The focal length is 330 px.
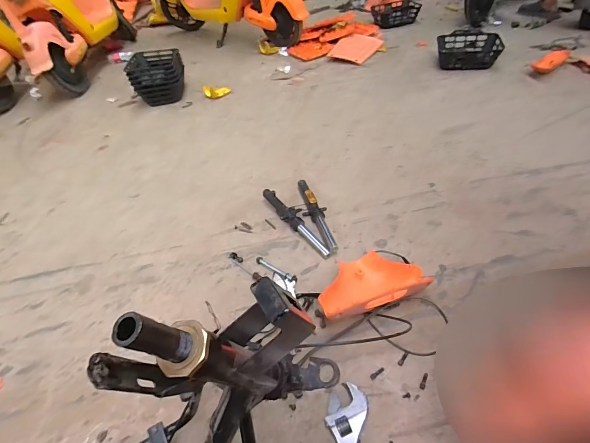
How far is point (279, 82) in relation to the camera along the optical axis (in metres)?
2.006

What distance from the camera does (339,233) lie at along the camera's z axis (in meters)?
1.068

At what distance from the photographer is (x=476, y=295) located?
0.889m

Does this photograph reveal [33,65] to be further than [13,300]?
Yes

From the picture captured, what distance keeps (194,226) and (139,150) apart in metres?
0.658

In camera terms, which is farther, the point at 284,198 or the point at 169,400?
the point at 284,198

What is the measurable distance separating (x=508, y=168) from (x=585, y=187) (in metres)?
0.243

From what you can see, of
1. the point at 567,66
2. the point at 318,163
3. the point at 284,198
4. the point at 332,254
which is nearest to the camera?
the point at 332,254

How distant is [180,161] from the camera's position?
4.858 ft

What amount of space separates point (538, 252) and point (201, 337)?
106.2 centimetres

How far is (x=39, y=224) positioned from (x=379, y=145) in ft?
4.588

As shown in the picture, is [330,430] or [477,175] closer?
[330,430]

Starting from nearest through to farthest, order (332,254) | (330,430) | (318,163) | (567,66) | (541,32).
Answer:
(330,430) < (332,254) < (318,163) < (567,66) < (541,32)

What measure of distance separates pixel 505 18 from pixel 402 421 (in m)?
2.654

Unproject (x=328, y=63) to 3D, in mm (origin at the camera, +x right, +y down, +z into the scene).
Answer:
(209, -987, 2085)

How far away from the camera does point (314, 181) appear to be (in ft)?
4.220

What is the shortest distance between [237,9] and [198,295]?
86.30 inches

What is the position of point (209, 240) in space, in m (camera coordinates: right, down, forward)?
(-0.290, 0.064, 1.133)

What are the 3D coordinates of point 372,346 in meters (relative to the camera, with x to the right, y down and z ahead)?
(0.186, 0.300, 0.805)

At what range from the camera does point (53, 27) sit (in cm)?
194.1

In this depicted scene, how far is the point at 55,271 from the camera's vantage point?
1.105 meters

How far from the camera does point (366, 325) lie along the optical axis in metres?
0.845

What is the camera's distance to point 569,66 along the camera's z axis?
1688 millimetres
